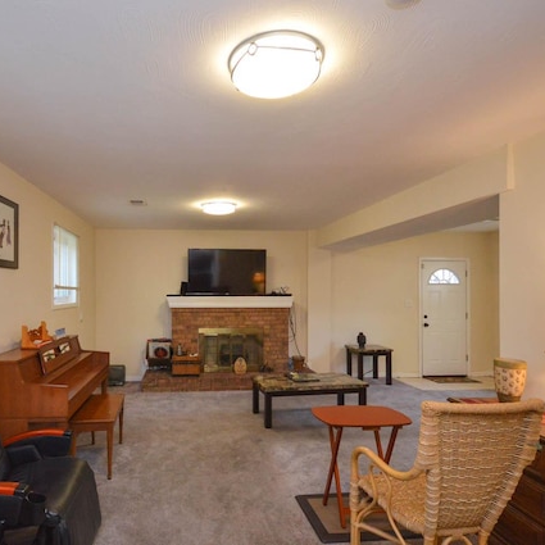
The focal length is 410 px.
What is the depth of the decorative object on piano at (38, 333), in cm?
346.1
